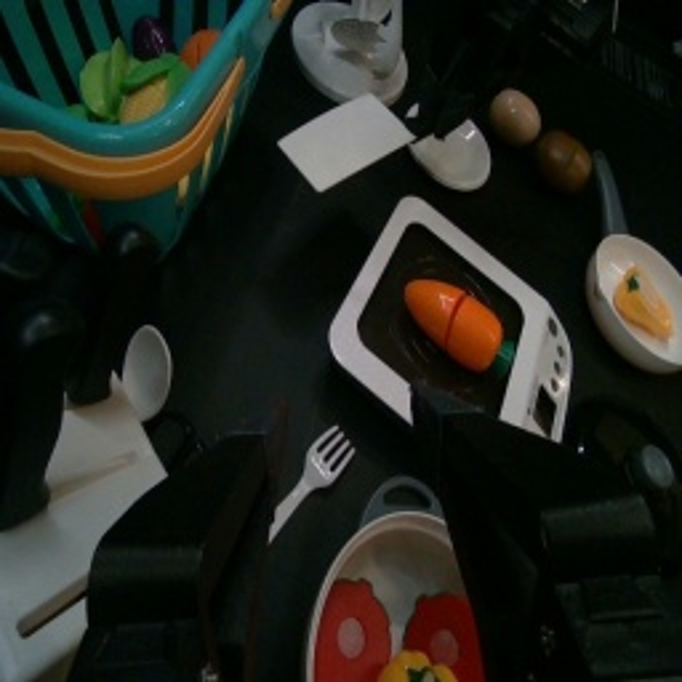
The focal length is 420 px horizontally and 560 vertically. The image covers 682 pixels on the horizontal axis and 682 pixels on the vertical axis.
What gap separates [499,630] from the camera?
0.325ft

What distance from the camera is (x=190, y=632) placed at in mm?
69

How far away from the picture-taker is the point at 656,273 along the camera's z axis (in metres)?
0.462

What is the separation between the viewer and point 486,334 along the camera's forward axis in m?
0.321

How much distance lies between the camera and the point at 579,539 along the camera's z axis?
0.233ft

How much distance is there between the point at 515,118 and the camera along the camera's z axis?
0.499 m

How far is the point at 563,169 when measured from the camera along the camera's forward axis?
0.489 metres

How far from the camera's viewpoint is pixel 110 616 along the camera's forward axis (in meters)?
0.068

